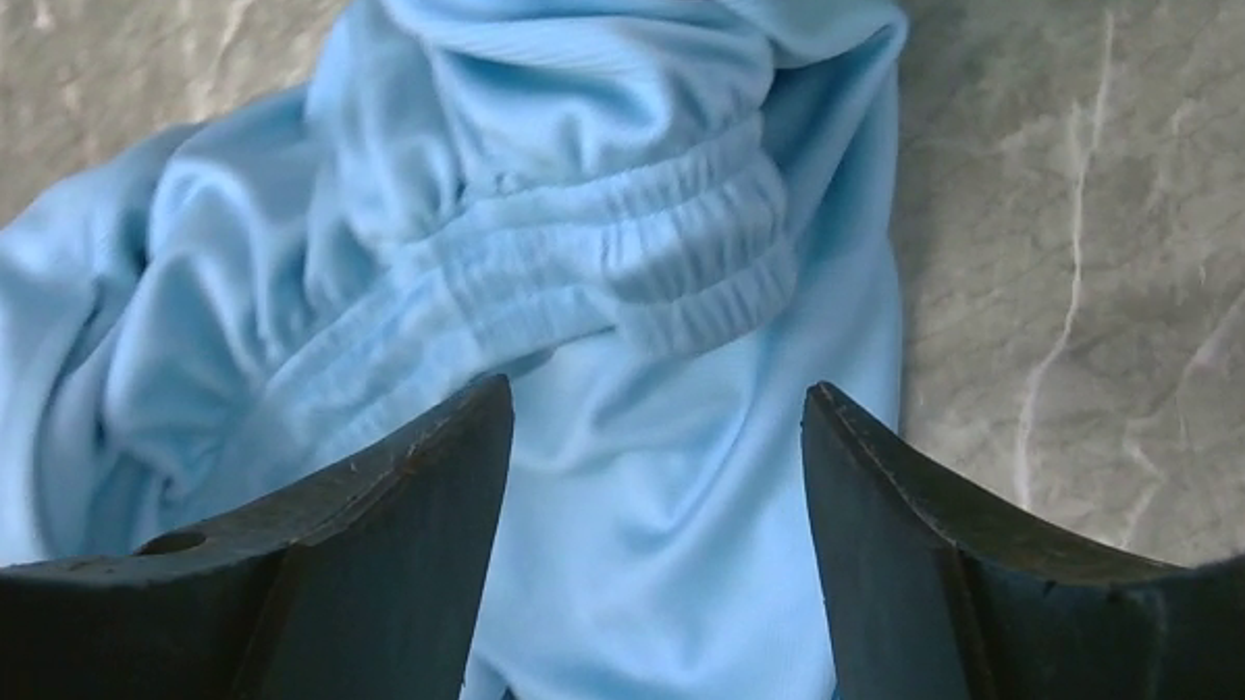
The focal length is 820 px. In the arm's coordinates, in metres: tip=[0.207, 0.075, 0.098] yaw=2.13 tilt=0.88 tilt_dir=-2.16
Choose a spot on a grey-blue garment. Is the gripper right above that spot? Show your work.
Grey-blue garment: at (578, 160)
Spot straight below the gripper: (781, 352)
Offset right in the picture ≈ -0.018 m
Offset up in the picture ≈ 0.044 m
Picture right, in the arm's axes = (cos(yaw), sin(yaw)) = (cos(2.13), sin(2.13)) = (-0.531, 0.848)
Picture up, in the arm's axes = (-sin(yaw), cos(yaw)) = (-0.848, -0.531)
Move = offset right × picture right + offset up × picture up = -0.018 × (-0.531, 0.848) + 0.044 × (-0.848, -0.531) = (-0.028, -0.039) m
New position = tip + move = (0.207, 0.075) + (-0.028, -0.039) = (0.179, 0.036) m
Length of the move = √((-0.028)² + (-0.039)²) = 0.048 m
Lined up (within 0.02 m)? 0.048 ≥ 0.02, so no
